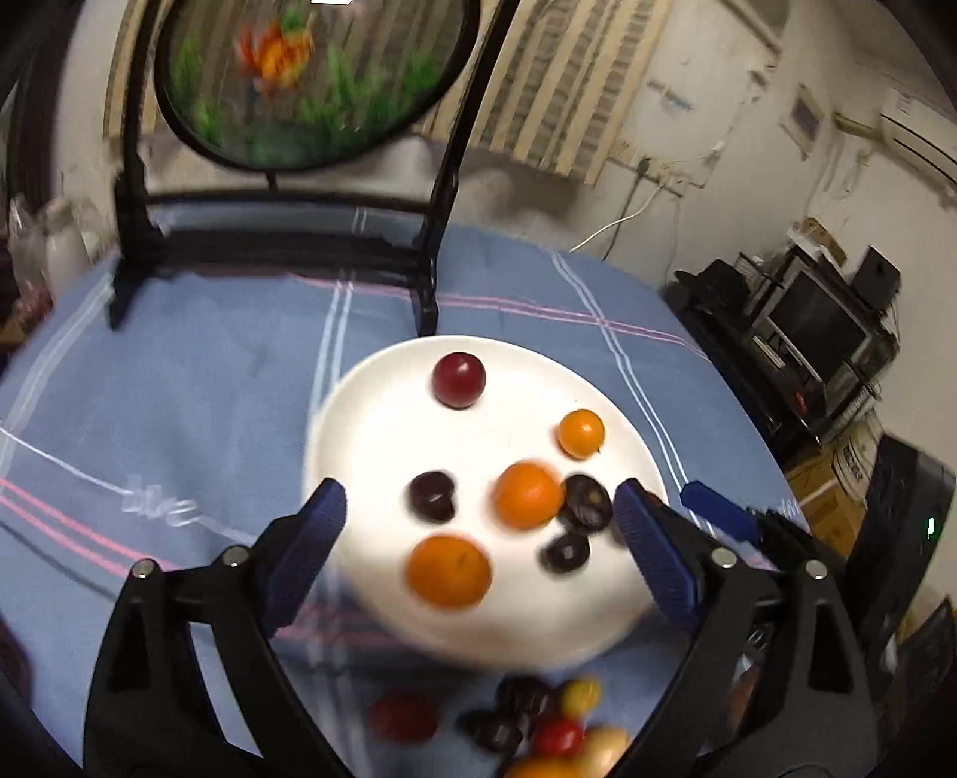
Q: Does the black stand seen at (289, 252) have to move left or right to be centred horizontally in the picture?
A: Right
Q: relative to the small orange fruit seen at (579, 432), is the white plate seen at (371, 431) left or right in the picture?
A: Left
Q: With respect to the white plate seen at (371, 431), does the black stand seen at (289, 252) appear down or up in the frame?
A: Up
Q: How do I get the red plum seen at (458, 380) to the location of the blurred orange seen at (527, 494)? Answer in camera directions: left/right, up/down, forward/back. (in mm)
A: Right: 44 mm, then down: 68 mm, then back: 59 mm
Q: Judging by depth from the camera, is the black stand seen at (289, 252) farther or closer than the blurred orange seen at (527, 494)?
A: Farther
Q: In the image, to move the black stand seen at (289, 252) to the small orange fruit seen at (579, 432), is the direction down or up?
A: Down
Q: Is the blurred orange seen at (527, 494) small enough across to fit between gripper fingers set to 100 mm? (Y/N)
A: Y
